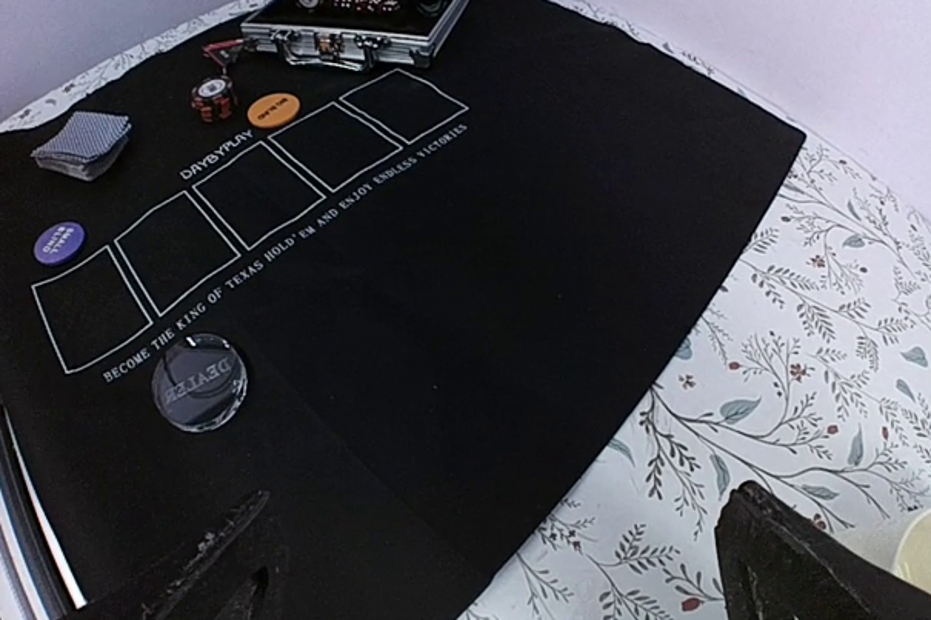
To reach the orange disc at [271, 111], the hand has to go left.
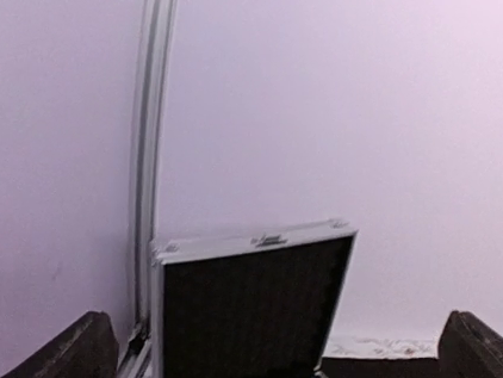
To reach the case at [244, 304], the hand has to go left.
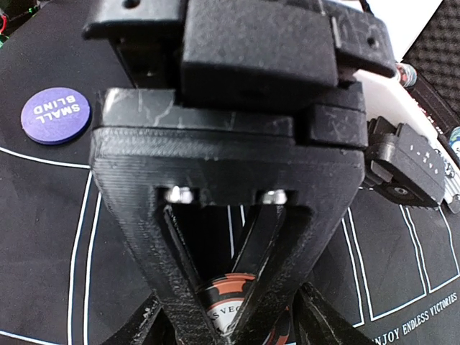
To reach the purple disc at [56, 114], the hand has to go left.
